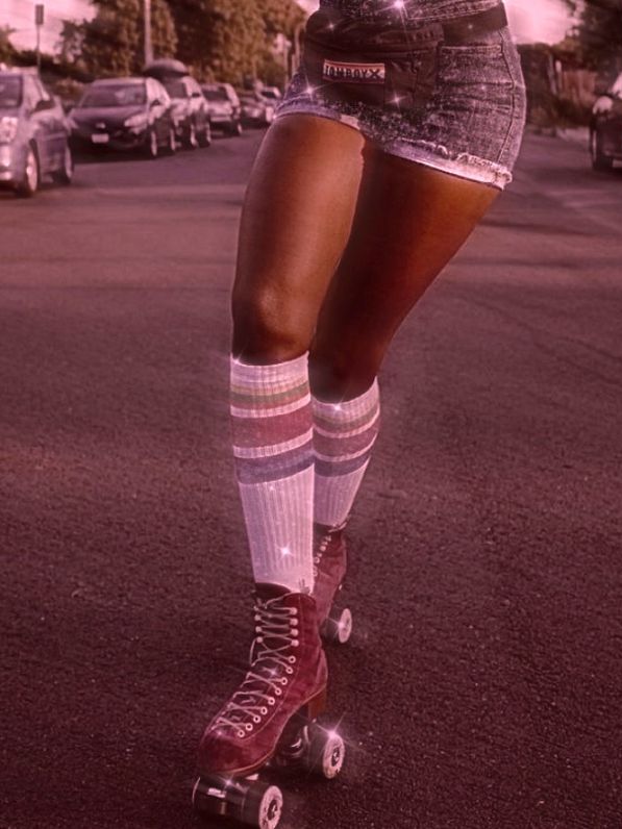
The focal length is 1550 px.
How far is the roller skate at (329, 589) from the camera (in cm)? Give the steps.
Endpoints: (326, 528), (335, 642)
Actual span ≈ 23.3 cm
Apparent span = √((335 − 326)² + (642 − 528)²) = 114 px
Depth = focal length × actual span / apparent span = 1550 × 23.3 / 114 = 316.8 cm
